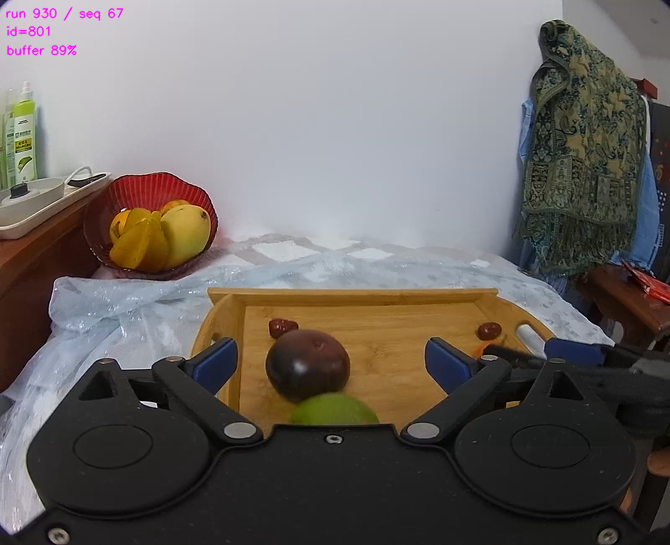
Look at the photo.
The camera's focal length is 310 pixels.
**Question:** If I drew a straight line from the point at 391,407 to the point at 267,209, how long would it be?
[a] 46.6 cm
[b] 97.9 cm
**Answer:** a

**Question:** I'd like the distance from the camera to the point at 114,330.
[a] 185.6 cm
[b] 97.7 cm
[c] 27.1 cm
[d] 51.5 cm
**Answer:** c

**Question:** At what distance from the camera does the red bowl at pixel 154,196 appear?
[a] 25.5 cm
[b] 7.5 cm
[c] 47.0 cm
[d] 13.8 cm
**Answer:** c

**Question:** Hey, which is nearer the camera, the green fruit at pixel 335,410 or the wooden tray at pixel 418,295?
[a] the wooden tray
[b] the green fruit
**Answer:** b

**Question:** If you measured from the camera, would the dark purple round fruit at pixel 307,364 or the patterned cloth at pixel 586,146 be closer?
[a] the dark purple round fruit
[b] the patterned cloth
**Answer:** a

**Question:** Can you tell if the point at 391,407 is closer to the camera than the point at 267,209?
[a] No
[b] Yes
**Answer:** b

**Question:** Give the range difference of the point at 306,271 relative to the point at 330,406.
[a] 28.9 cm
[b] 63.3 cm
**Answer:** a

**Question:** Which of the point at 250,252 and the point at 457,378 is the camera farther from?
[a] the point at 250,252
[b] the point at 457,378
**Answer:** a

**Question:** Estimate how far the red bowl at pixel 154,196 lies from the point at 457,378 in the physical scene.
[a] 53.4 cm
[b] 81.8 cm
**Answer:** a

